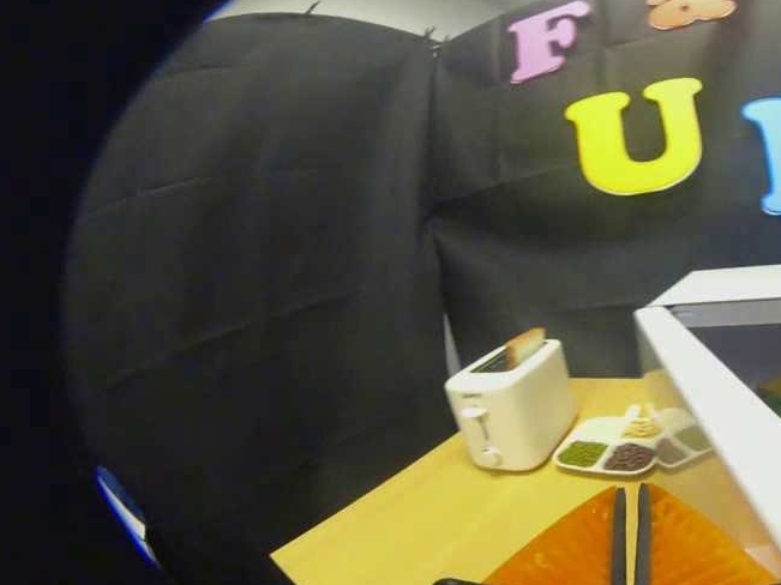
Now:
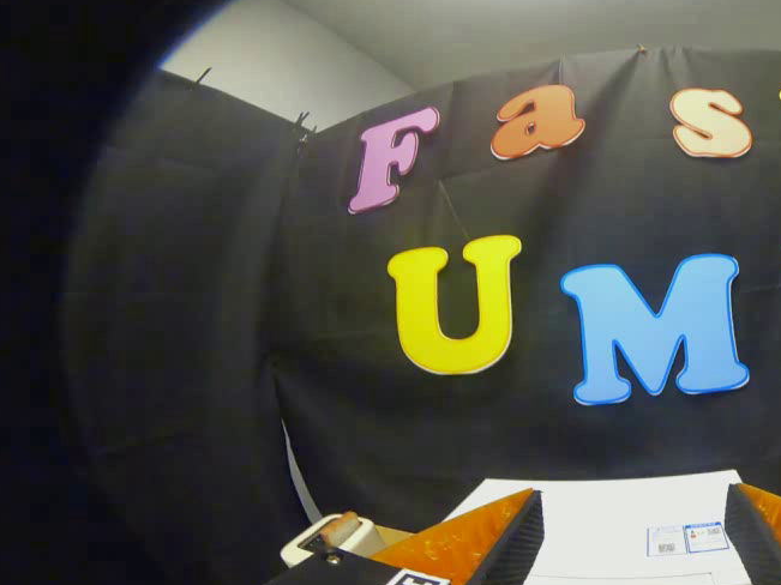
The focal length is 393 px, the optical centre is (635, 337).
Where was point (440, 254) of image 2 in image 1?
[621, 97]
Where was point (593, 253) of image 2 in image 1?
[765, 92]
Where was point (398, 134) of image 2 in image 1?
[551, 22]
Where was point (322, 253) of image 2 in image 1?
[484, 116]
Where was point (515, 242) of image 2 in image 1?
[695, 82]
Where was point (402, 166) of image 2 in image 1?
[563, 42]
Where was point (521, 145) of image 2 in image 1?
[679, 19]
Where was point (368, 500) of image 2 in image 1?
hidden
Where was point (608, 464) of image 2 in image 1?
out of view
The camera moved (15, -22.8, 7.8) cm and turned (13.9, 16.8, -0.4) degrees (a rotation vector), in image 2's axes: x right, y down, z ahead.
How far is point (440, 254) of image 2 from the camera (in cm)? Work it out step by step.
Same point in image 1: (621, 97)
Lens distortion: too large to triangulate
Depth ≈ 73.7 cm
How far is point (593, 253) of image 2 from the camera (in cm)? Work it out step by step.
Same point in image 1: (765, 92)
Lens distortion: too large to triangulate
Depth ≈ 73.8 cm
